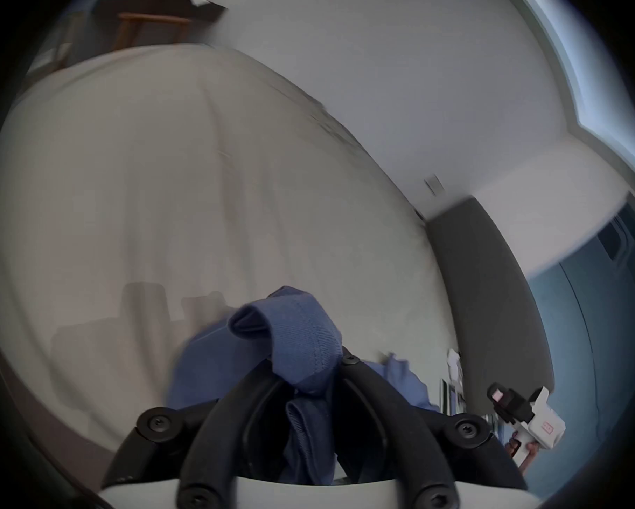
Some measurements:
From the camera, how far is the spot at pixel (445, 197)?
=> 1362 mm
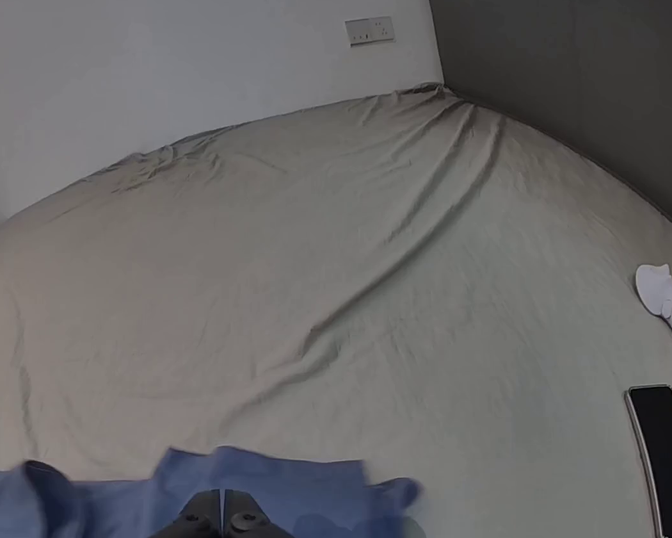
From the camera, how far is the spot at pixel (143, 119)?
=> 1203 mm
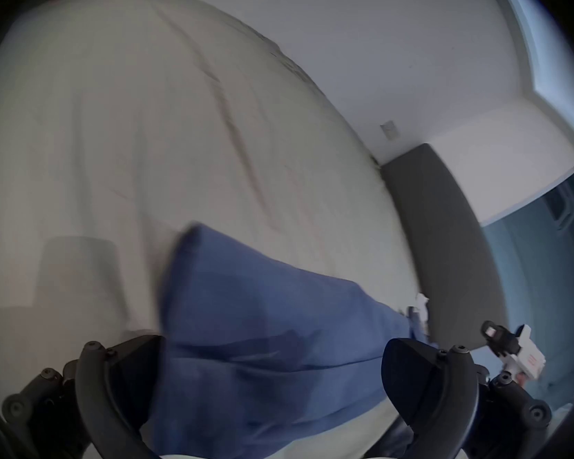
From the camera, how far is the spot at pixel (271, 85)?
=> 415 mm
